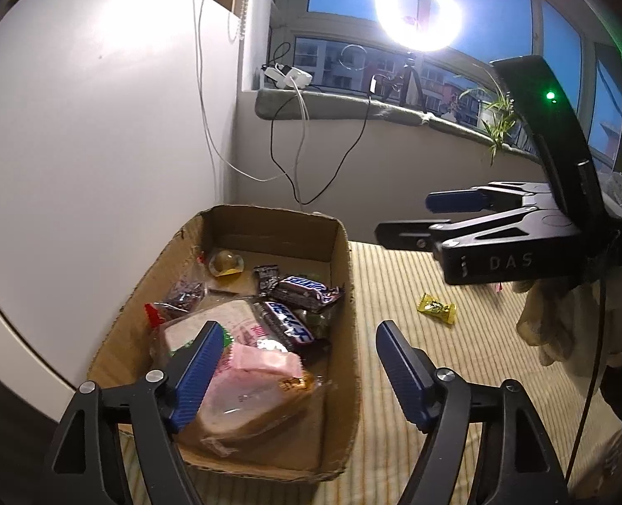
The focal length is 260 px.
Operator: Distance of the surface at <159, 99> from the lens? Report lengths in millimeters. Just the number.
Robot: 235
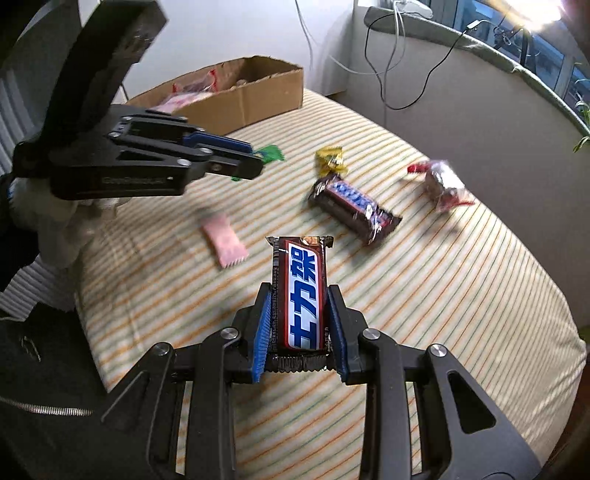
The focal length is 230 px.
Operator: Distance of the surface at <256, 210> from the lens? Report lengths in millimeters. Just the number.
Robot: 199
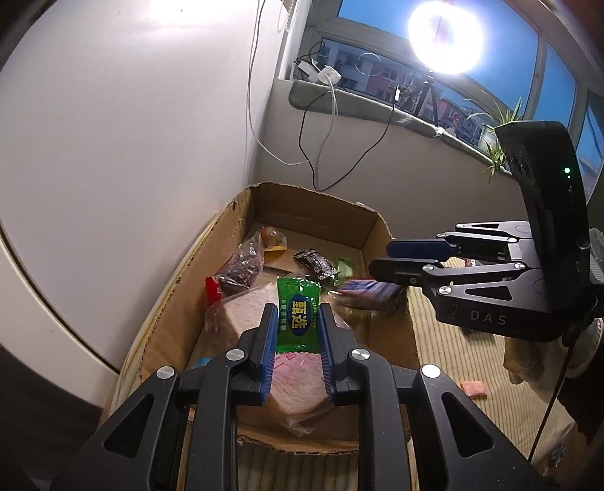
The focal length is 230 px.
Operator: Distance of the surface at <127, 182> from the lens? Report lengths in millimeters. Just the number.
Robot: 139
